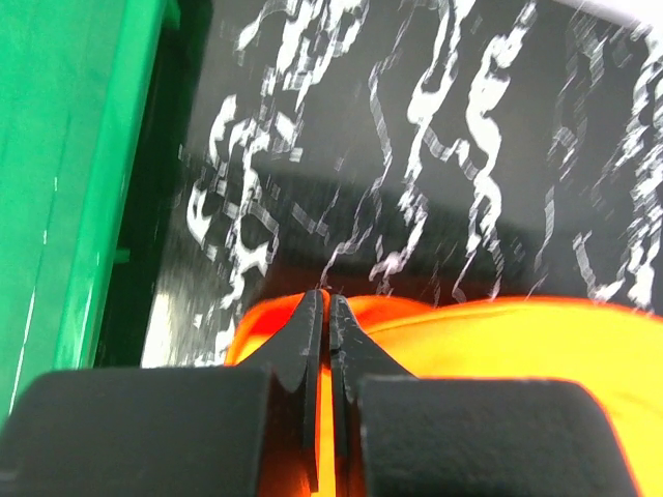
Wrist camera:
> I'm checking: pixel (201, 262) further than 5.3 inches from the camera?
yes
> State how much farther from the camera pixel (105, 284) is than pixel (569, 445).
5.4 inches
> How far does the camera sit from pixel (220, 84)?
8.8 inches
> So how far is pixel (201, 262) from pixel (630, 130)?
12.0 inches
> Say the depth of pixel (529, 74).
10.4 inches
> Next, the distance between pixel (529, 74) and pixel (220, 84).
7.8 inches
